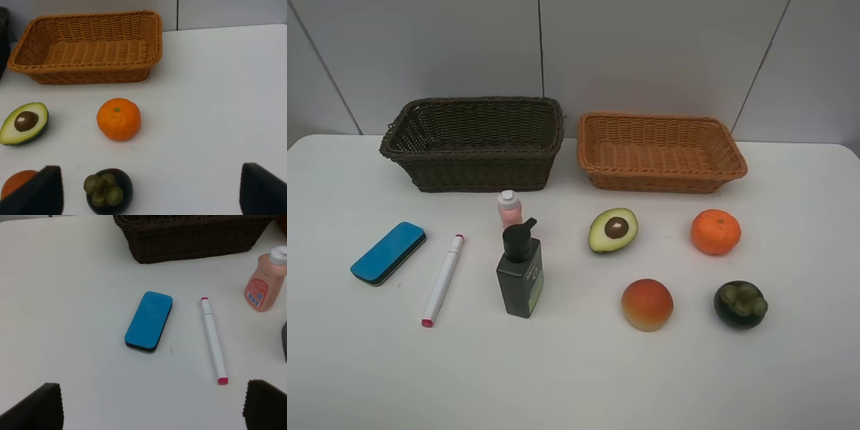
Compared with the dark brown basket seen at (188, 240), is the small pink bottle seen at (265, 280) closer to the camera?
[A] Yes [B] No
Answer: [A]
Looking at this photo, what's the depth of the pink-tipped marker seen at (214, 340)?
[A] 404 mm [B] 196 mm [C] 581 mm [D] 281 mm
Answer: [A]
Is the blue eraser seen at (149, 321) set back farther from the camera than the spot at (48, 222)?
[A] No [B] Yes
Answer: [A]
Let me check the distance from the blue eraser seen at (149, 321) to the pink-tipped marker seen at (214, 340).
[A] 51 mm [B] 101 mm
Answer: [B]
